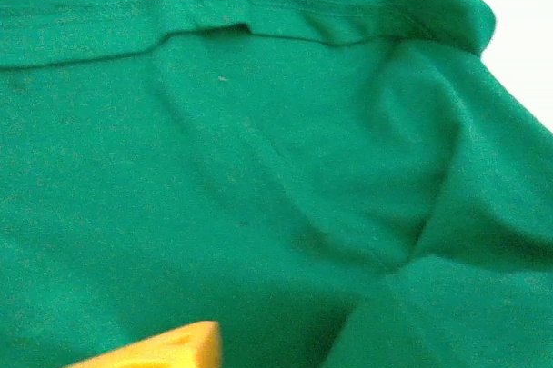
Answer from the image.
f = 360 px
**I need the approach-axis distance from the fingertips to the green t-shirt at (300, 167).**
84mm

**To point the jaws dead-on at the green t-shirt, how much should they move horizontally and vertically in the gripper's frame?**
right: 6mm / up: 17mm

